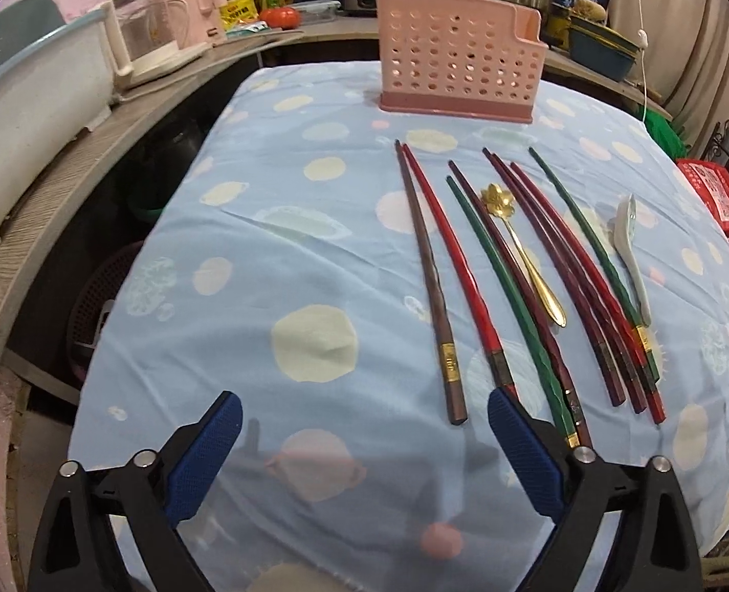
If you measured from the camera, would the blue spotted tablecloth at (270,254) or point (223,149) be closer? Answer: blue spotted tablecloth at (270,254)
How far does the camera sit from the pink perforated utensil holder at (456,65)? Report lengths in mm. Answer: 254
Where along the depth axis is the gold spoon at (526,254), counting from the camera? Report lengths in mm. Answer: 190
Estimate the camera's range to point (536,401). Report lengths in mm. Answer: 137
